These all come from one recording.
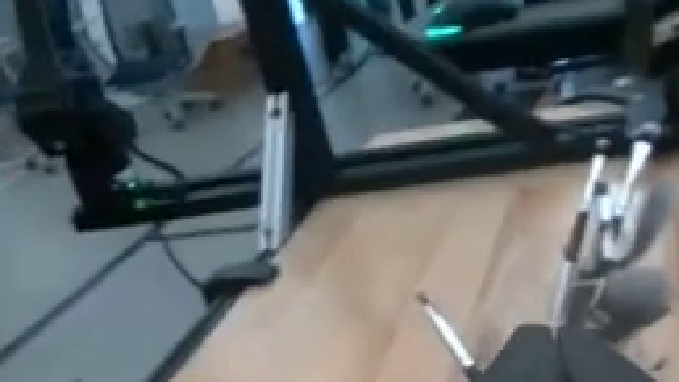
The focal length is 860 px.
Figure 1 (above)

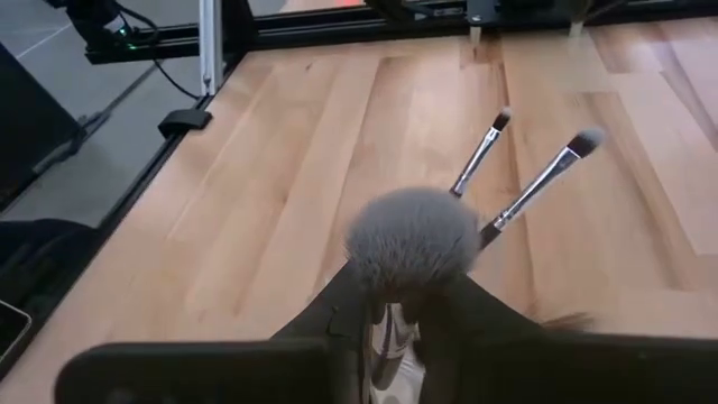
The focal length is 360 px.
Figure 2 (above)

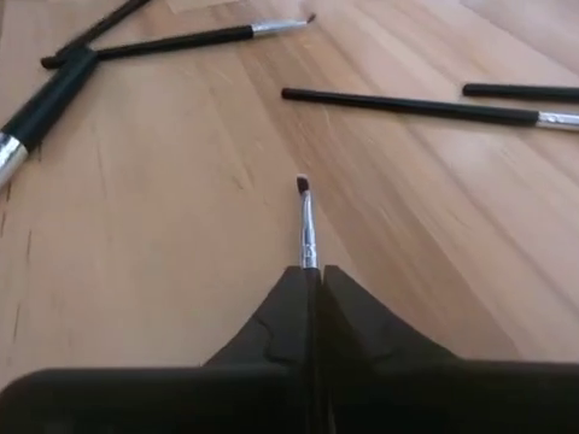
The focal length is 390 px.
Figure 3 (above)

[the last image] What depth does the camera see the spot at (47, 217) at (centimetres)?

14.5cm

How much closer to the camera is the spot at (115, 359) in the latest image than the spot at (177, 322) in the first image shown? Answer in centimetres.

55.8cm

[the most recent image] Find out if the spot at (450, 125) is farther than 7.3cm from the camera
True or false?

true

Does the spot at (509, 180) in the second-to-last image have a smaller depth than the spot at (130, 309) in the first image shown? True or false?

true

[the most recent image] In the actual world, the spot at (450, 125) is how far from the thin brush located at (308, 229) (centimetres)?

8.6cm

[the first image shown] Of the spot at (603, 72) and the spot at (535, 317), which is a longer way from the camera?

the spot at (603, 72)

